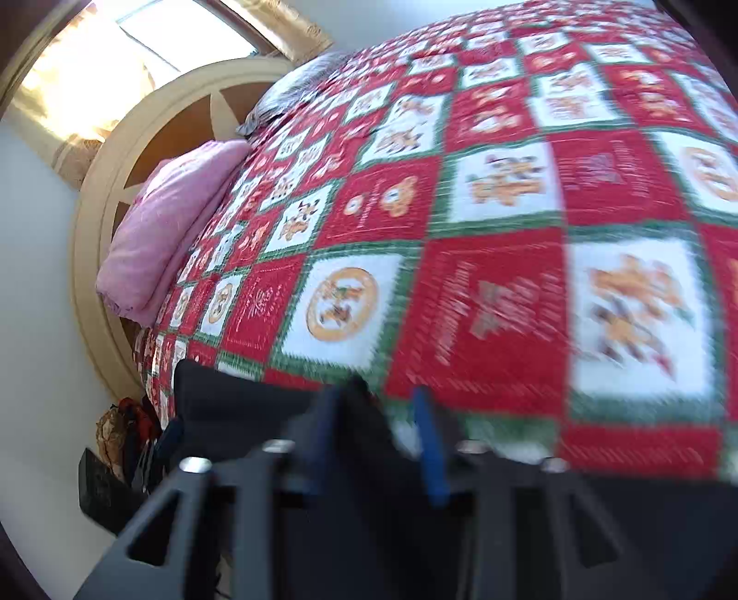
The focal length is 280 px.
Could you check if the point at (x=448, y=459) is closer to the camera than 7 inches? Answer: Yes.
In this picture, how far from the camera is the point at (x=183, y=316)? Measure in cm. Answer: Depth: 37.5 centimetres.
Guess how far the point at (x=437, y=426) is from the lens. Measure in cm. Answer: The point at (x=437, y=426) sits about 8.5 centimetres away.
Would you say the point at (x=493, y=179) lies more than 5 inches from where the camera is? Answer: Yes.
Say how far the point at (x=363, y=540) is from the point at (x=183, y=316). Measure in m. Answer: That's roughly 0.420 metres.
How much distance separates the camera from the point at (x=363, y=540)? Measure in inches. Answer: 3.4 inches or so.
